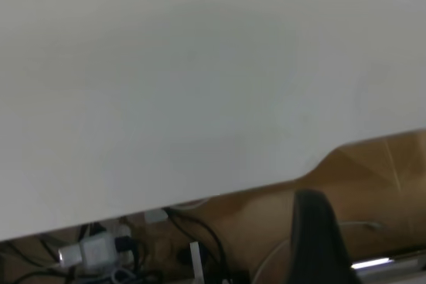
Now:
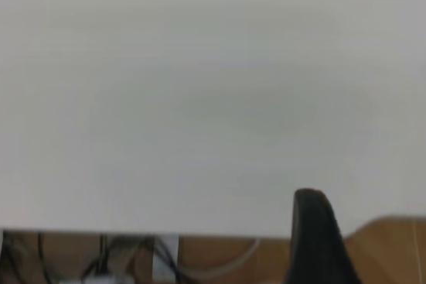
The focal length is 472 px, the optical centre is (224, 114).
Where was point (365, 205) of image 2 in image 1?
[323, 138]
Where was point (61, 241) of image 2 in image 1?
hidden
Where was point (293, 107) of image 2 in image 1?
[237, 58]
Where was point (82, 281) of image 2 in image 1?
[79, 242]
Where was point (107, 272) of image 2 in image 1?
[101, 228]
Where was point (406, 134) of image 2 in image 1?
[349, 60]
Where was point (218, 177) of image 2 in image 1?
[180, 145]
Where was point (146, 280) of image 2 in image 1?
[140, 223]
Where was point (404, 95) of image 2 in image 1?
[341, 21]
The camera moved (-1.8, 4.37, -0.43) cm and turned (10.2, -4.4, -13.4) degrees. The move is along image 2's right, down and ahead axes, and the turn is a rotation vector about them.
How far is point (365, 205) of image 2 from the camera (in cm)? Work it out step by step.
In image 1: (323, 138)
Lens distortion: small
Corrected for the turn = (323, 138) rotated by (-10.2, 4.4, 13.4) degrees = (346, 253)
Shift in y = 253 - 205 = 48 px
Pixels from centre = 253 - 114 = 139 px
Depth = (focal length · move down - pixels from centre · move ahead) / shift = (472 · 4.37 - 139 · (-0.43)) / 48 = (2062.64 - (-59.77)) / 48 = 2122.41 / 48 = 44.2 cm
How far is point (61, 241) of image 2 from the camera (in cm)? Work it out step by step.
In image 1: hidden, so can't triangulate
Depth by eye ≈ 138.4 cm
